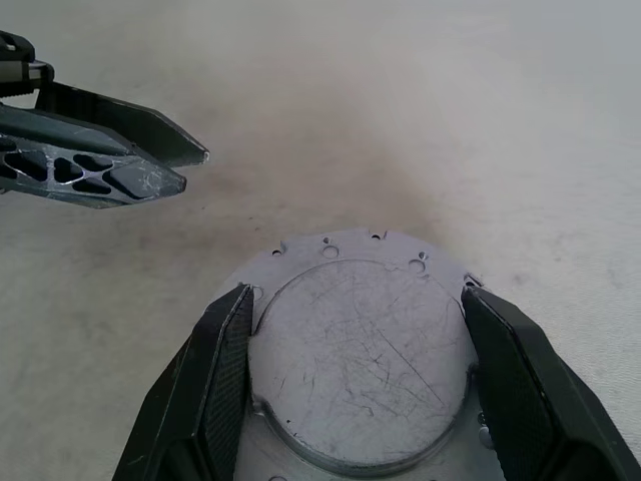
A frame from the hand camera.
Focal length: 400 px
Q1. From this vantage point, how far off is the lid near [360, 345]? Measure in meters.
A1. ~0.093 meters.

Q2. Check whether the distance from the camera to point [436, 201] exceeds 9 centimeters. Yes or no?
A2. Yes.

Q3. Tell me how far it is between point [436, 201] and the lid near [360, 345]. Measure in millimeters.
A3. ~82 millimeters.

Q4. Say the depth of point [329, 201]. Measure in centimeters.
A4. ~16.0 centimeters.

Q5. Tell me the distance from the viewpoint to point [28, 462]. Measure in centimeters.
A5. ~10.7 centimeters.

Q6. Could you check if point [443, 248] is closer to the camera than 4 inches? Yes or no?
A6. No.

